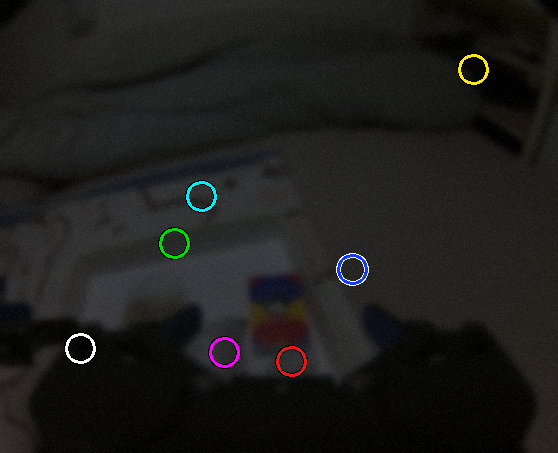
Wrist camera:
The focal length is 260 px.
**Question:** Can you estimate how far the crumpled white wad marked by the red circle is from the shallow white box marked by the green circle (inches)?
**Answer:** 8.6

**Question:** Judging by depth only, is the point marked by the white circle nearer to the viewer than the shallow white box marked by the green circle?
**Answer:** Yes.

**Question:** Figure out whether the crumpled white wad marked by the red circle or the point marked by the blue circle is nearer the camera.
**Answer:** crumpled white wad marked by the red circle

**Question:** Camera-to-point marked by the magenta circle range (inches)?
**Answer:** 9.2

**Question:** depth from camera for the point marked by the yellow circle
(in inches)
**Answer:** 29.3

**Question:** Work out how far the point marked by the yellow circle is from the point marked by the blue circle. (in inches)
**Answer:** 46.8

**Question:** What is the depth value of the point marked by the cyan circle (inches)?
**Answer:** 17.6

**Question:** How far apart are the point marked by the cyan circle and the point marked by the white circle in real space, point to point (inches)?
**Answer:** 16.2

